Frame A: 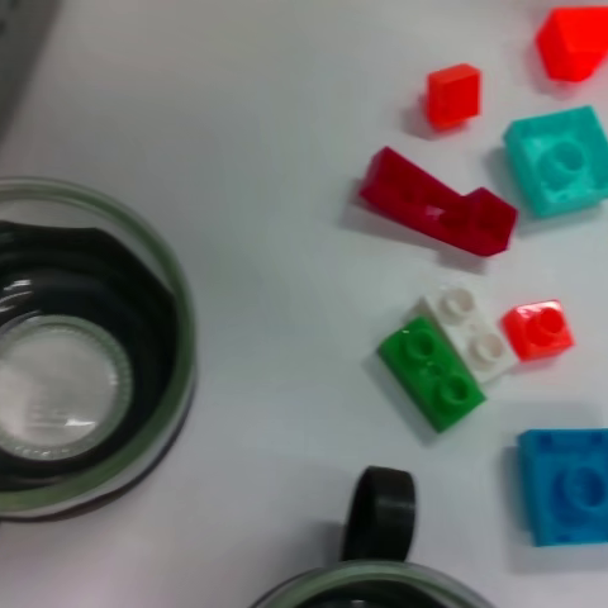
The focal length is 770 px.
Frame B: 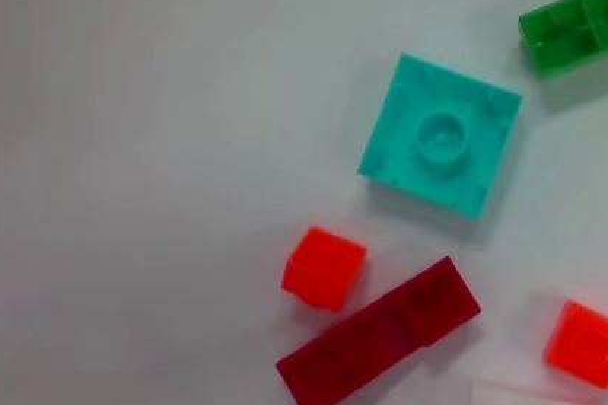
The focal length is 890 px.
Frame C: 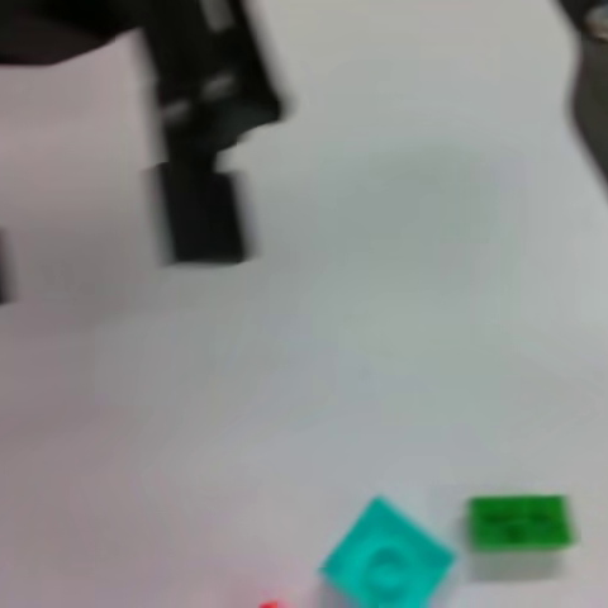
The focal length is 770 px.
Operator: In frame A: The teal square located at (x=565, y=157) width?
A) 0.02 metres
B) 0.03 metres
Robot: B) 0.03 metres
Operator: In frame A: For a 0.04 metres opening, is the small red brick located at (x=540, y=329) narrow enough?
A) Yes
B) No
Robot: A) Yes
